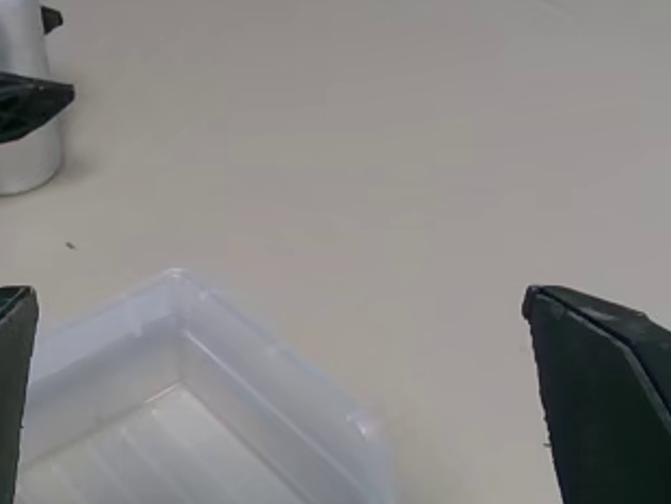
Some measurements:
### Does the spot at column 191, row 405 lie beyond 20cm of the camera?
Yes

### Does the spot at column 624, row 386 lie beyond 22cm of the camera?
No

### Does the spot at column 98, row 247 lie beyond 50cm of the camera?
No

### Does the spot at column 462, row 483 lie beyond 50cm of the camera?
No

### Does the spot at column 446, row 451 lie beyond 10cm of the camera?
Yes

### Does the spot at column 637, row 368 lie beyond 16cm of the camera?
No

